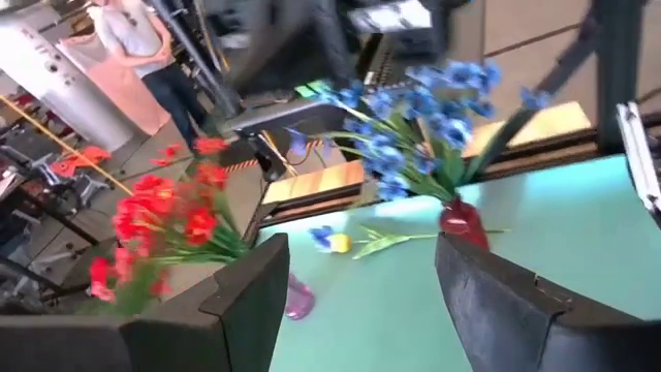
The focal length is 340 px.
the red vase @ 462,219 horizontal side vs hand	Right
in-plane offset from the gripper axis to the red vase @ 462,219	Right by 0.169 meters, down by 0.144 meters
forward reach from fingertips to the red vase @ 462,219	0.329 meters
